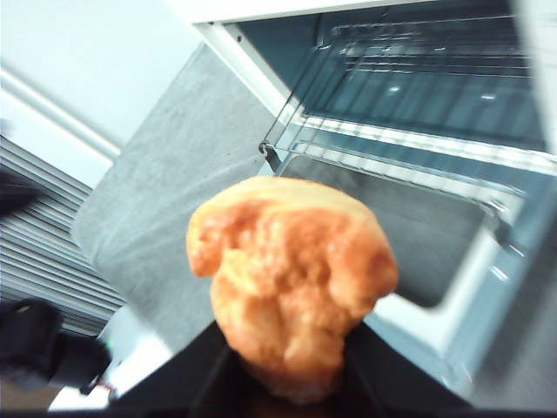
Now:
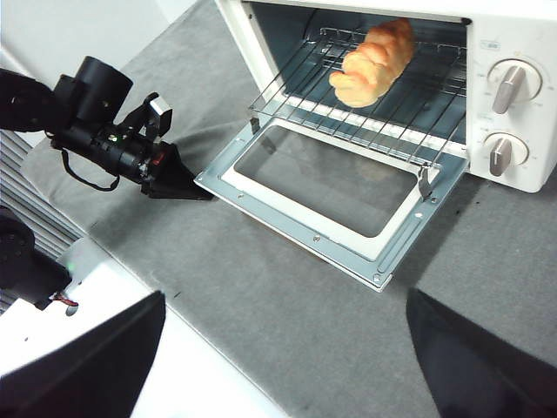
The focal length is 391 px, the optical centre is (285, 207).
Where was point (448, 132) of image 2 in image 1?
[525, 135]
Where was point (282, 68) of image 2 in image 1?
[295, 85]
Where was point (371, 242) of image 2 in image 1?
[432, 317]
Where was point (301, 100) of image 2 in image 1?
[322, 120]
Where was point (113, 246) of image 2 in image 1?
[149, 317]
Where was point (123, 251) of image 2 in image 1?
[158, 322]
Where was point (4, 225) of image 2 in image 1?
[28, 320]
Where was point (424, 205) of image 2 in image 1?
[502, 254]
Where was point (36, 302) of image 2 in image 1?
[81, 387]
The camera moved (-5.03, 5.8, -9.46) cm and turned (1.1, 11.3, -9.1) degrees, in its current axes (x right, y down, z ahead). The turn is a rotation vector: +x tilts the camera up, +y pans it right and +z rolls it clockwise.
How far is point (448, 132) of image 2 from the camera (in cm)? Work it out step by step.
Same point in image 1: (525, 135)
Lens distortion: small
Without the rotation = (525, 135) rotated by (-1.1, -11.3, 9.1) degrees = (436, 178)
Disparity in y = 178 − 132 = 46 px
Pixels from centre = 178 − 207 = -29 px
Depth = (focal length × move down − pixels from centre × move ahead) / disparity = (391 × 5.8 − (-29) × (-9.46)) / 46 = (2267.8 − 274.34) / 46 = 1993.46 / 46 = 43.3 cm
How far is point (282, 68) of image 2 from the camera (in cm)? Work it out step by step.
Same point in image 1: (295, 85)
Lens distortion: small
Without the rotation = (295, 85) rotated by (-1.1, -11.3, 9.1) degrees = (237, 89)
Disparity in x = 237 − 282 = -45 px
Pixels from centre = 237 − 285 = -48 px
Depth = (focal length × move right − pixels from centre × move ahead) / disparity = (391 × (-5.03) − (-48) × (-9.46)) / (-45) = (-1966.73 − 454.08) / (-45) = -2420.81 / (-45) = 53.8 cm
